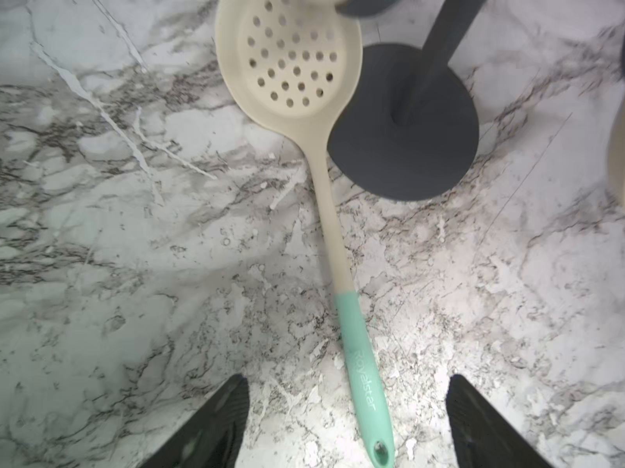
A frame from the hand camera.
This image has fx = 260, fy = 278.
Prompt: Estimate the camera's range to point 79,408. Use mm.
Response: 169

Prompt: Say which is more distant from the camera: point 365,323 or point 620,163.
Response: point 365,323

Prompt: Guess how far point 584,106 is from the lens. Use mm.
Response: 224

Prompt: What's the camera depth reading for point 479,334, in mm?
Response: 180

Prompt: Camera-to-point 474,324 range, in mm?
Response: 182

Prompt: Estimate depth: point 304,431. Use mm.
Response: 167

